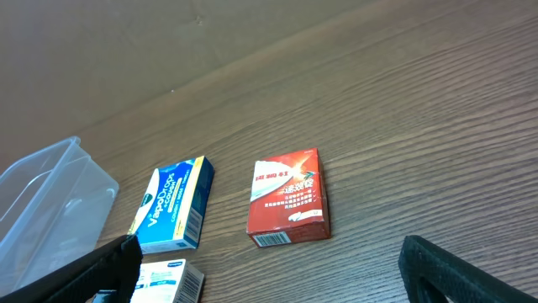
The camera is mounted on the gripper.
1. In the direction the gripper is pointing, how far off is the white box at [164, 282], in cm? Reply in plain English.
To be level with the white box at [164, 282], the gripper must still advance 9.2 centimetres.
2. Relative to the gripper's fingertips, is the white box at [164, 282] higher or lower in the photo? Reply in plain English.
In the photo, the white box at [164, 282] appears lower than the gripper's fingertips.
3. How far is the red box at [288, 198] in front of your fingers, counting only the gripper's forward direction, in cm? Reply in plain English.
The approach depth from the fingertips to the red box at [288, 198] is about 14.3 centimetres.
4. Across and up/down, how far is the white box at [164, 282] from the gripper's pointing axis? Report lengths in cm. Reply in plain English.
The sideways and vertical offset from the gripper's axis to the white box at [164, 282] is 8.8 centimetres to the left and 12.8 centimetres down.
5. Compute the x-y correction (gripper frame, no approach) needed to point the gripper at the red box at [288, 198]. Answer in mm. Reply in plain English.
In the gripper's frame, pointing the fingers straight at the red box at [288, 198] calls for a shift of 20 millimetres to the right and 76 millimetres down.
